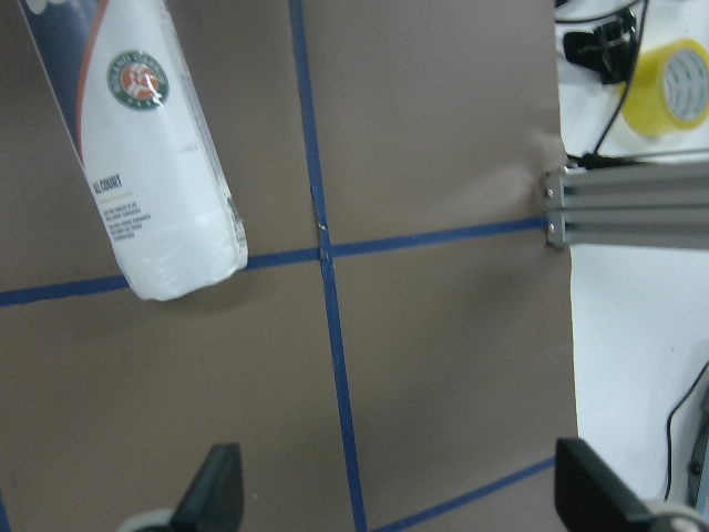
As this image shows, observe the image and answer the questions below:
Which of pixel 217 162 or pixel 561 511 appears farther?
pixel 217 162

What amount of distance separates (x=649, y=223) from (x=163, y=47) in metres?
0.343

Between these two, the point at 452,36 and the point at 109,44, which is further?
the point at 452,36

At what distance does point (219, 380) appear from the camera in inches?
14.47

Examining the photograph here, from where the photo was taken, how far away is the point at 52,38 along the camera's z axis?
0.254 meters

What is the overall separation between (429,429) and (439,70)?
0.978 feet

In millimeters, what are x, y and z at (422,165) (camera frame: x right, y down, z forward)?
(54, -82, 415)

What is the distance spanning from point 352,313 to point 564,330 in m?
0.219

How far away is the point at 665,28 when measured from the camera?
59.9 cm

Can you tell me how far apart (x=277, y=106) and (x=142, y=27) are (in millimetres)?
117

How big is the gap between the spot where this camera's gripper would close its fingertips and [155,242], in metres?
0.184

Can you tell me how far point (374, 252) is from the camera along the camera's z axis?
40.6 cm

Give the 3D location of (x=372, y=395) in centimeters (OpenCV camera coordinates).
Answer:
(1.4, 10.3, 41.6)

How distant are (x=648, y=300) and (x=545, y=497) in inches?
11.61

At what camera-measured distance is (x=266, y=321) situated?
1.235 feet

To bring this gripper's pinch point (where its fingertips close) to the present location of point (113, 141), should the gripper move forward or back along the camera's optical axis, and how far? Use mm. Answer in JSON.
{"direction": "forward", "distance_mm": 106}

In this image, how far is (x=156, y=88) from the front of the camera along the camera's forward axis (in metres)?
0.267

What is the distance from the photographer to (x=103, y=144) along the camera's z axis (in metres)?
0.267

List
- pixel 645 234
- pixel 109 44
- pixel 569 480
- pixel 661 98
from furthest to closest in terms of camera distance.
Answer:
pixel 661 98, pixel 645 234, pixel 109 44, pixel 569 480

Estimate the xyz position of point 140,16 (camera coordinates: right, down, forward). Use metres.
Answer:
(-0.110, -0.128, 0.261)

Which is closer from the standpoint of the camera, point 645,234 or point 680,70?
point 645,234

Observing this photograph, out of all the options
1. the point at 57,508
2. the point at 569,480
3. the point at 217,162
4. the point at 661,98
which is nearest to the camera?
the point at 569,480

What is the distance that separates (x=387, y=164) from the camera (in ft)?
1.320

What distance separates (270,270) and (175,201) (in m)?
0.111

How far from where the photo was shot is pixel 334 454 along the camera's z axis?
407 millimetres

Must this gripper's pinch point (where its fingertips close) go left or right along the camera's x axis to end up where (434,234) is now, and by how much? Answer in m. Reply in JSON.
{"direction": "right", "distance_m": 0.053}

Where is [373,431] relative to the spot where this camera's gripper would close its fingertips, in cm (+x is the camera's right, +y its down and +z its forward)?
(0.3, 7.6, 25.9)
